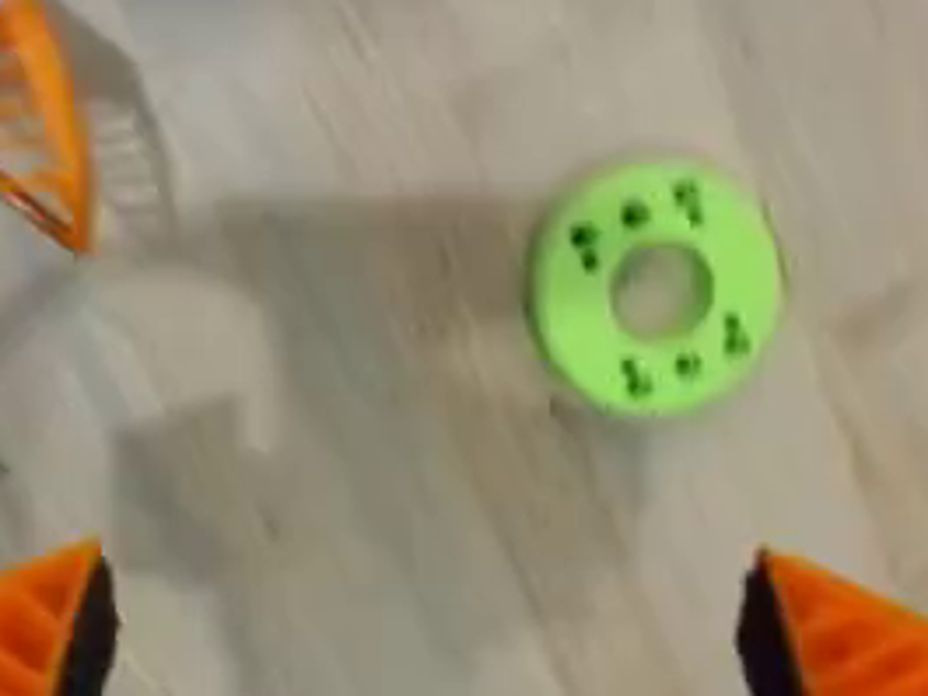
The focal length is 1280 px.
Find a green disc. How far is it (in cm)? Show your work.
Pixel: (642, 208)
Edges: (654, 162), (654, 414)
Size in the image = 414 − 162 = 252 px
Actual size ≈ 8.7 cm
Distance = focal length × actual size ÷ size in the image = 1280 × 8.7 ÷ 252 = 44.2 cm
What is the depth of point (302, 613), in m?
0.483
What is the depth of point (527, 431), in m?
0.475
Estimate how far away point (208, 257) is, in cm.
44.7
